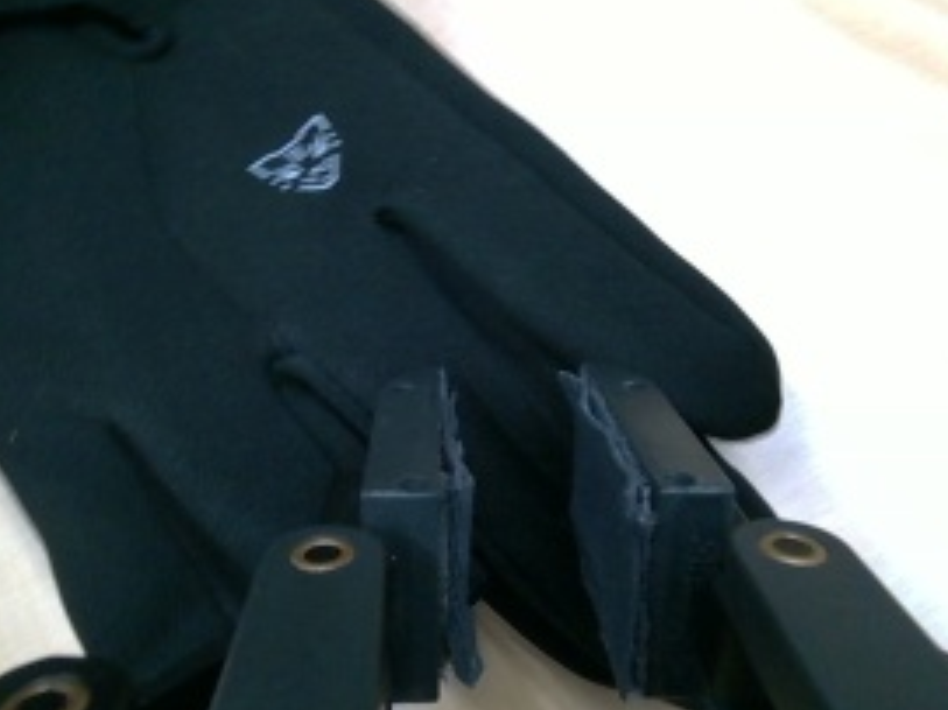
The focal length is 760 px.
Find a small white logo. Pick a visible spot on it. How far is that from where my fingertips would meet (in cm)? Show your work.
Where the fingertips would meet: pixel (510, 421), depth ≈ 11.2 cm
Small white logo: pixel (299, 169), depth ≈ 14.0 cm
Ahead = object depth - fingertip depth = 14.0 - 11.2 = 2.8 cm
Right of the fingertips ≈ -3.7 cm
Down from the fingertips ≈ -4.5 cm
Straight-line distance = √(ahead² + right² + down²) = √(2.8² + (-3.7)² + (-4.5)²) = 6.5 cm
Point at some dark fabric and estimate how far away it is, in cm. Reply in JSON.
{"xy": [190, 211], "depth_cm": 14.1}
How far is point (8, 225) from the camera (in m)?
0.143
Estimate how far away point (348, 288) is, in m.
0.126
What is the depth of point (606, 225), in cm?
12.4
